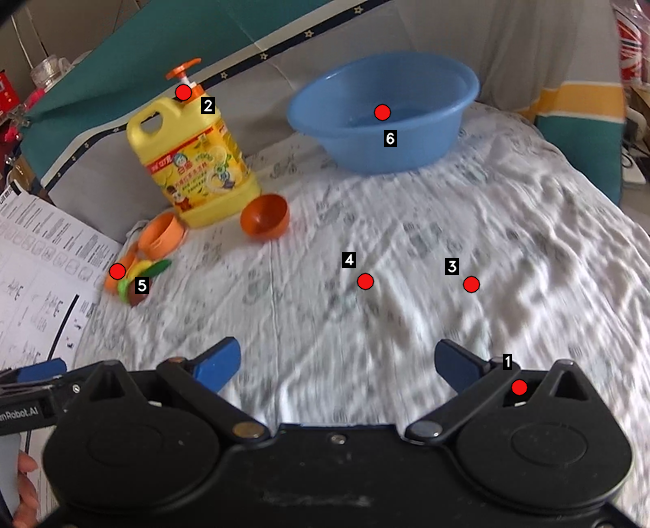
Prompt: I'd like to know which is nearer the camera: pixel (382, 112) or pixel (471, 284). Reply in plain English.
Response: Measured from the camera, the closer of pixel (382, 112) and pixel (471, 284) is pixel (471, 284).

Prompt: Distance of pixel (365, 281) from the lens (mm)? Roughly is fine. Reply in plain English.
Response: Relative to the camera, pixel (365, 281) sits at a depth of 283 mm.

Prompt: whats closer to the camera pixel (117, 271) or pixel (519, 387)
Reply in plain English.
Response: Between pixel (117, 271) and pixel (519, 387), the one that comes first in depth is pixel (519, 387).

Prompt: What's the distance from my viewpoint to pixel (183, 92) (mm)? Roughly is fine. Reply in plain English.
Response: Pixel (183, 92) sits 325 mm from the camera.

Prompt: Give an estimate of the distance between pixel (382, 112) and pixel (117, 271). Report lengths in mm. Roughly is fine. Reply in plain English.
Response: Pixel (382, 112) and pixel (117, 271) sit about 587 mm from each other.

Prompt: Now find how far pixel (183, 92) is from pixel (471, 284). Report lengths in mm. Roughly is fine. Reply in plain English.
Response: Measured point to point, pixel (471, 284) and pixel (183, 92) are 424 mm apart.

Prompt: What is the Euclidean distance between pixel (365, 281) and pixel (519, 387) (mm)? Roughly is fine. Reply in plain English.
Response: Pixel (365, 281) and pixel (519, 387) sit about 211 mm from each other.

